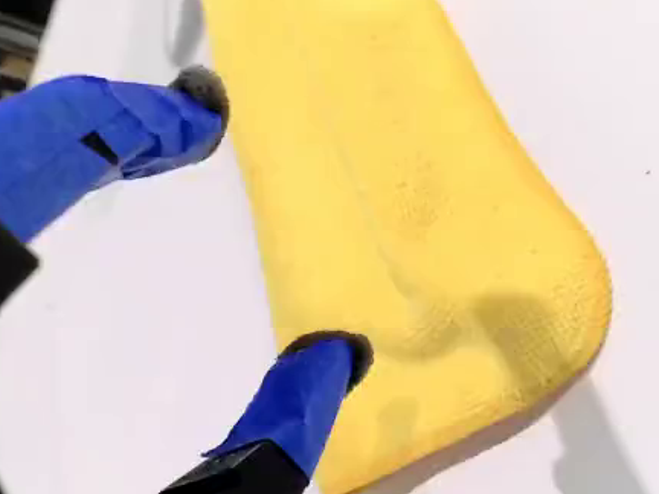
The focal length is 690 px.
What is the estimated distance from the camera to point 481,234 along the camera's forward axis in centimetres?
21.9

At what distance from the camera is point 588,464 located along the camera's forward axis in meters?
0.188

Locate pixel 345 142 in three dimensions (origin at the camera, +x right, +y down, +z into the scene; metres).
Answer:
(0.007, -0.042, 0.278)

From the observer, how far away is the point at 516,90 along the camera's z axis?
0.745 feet

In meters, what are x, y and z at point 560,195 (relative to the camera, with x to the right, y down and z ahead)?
(0.071, -0.016, 0.207)

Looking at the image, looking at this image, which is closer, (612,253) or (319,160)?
(612,253)

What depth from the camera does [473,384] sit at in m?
0.213

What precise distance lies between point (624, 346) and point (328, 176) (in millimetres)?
143

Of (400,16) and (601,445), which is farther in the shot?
(400,16)

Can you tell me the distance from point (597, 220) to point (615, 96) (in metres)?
0.036

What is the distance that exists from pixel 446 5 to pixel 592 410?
0.509ft

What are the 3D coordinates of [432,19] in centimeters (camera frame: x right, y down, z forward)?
(3.8, -8.4, 25.7)

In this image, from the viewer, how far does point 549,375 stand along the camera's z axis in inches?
7.62

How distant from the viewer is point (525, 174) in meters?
0.214

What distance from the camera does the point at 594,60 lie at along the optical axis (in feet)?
0.662

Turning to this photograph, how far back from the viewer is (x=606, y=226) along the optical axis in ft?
0.632

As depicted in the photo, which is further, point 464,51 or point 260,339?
point 260,339

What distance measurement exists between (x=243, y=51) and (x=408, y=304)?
186 mm

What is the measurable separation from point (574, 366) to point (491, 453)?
45mm

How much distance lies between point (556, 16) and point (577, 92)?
1.08 inches

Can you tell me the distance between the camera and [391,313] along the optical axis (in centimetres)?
24.4
